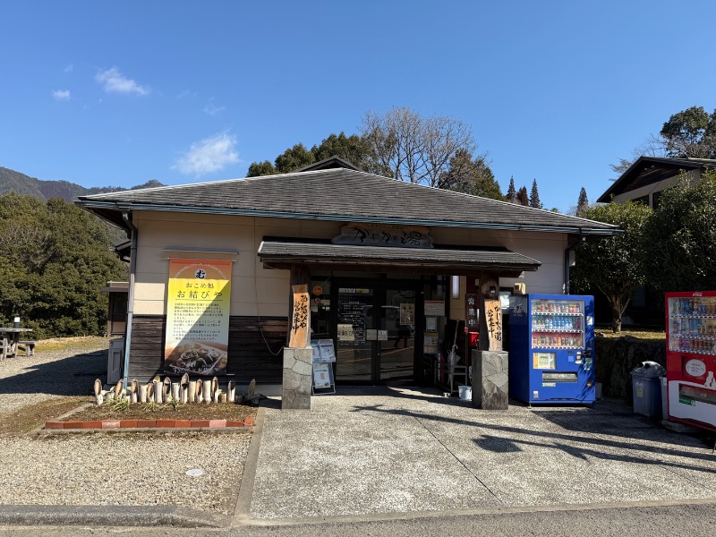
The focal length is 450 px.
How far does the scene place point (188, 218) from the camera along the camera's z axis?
349 inches

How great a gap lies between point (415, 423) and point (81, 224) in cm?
3692

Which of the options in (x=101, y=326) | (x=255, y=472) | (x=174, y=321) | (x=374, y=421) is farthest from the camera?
(x=101, y=326)

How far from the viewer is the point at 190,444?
590 centimetres

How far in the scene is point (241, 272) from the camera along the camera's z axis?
902 centimetres

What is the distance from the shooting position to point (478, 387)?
8242 millimetres

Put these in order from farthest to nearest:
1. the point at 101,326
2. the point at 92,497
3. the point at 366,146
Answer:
the point at 366,146
the point at 101,326
the point at 92,497

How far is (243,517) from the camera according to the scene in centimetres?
400

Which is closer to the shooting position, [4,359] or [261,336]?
[261,336]

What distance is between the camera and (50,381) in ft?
35.6

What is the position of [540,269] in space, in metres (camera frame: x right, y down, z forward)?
(3.99, 0.03, 9.87)

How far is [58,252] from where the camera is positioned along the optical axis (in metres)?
31.9

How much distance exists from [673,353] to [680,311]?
697mm

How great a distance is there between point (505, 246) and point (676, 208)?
356cm

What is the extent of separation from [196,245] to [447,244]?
5.18m

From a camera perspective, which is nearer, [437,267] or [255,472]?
[255,472]

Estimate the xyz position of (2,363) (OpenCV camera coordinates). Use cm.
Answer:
(-1142, 306, 1447)

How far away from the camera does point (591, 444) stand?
6.35 m

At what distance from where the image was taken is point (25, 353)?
17.4 metres

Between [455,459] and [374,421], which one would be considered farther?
[374,421]

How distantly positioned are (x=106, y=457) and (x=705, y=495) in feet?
21.7

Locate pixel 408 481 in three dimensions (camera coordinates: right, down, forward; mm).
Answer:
(552, 2319, 4918)

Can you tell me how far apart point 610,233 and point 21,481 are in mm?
10418
